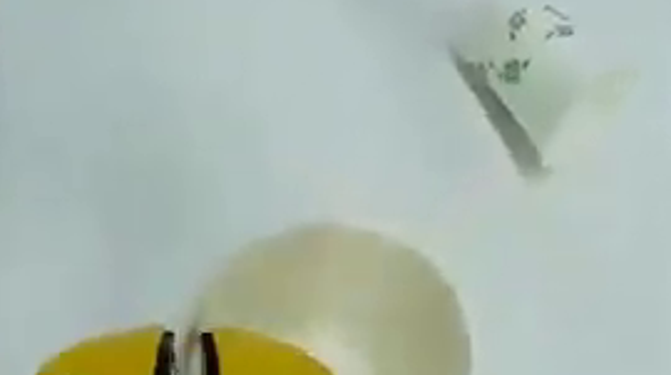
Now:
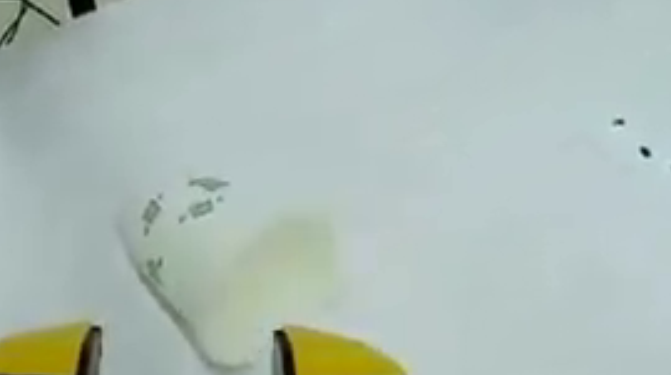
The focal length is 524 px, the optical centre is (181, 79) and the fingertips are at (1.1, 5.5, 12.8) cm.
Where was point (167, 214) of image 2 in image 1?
[533, 27]
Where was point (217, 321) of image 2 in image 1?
[558, 124]
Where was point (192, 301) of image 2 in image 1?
[548, 102]
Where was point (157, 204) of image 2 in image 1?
[522, 17]
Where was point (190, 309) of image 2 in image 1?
[533, 109]
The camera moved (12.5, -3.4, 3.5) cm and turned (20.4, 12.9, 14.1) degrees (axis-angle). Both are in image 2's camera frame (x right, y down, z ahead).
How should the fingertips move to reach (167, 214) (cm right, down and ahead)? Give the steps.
In image 1: (533, 27)
Lens distortion: too large to triangulate
Depth by eye ≈ 21.4 cm
Right of the camera ≈ -0.6 cm
Down from the camera ≈ 5.7 cm
Offset = (right, down, depth) - fingertips = (-0.6, 5.7, 21.4) - (1.1, 5.5, 12.8) = (-1.7, 0.2, 8.6) cm
Between the fingers? no
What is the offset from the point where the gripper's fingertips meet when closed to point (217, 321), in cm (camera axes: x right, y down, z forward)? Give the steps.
In image 1: (558, 124)
Lens distortion: too large to triangulate
Depth by eye ≈ 18.2 cm
Right of the camera ≈ 1.3 cm
Down from the camera ≈ 9.1 cm
Offset = (right, down, depth) - fingertips = (1.3, 9.1, 18.2) - (1.1, 5.5, 12.8) = (0.2, 3.6, 5.4) cm
Between the fingers? no
